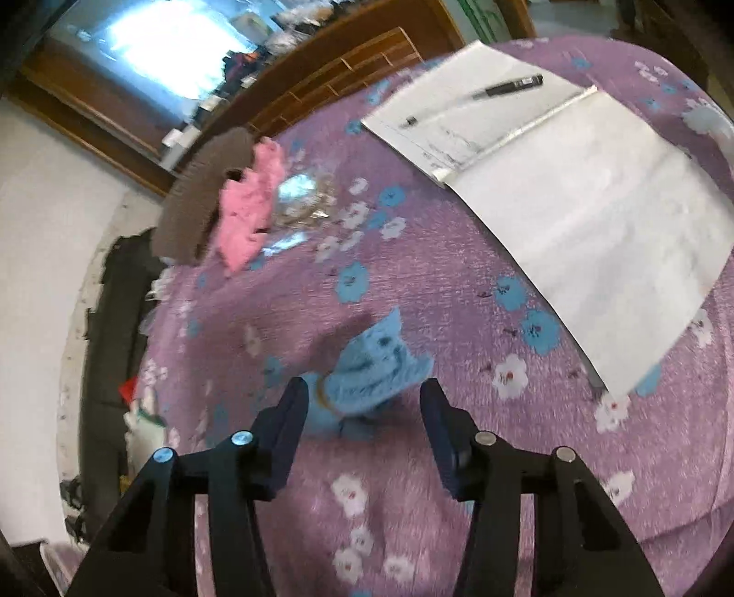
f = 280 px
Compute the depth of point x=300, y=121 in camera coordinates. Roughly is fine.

Looks like 33cm.

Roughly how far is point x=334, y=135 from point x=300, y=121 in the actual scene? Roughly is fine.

That's roughly 11cm.

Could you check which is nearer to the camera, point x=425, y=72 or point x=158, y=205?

Point x=425, y=72, I think.

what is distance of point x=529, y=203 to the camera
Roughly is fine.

Roughly 13cm from the viewpoint.

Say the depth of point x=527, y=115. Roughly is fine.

Roughly 15cm.

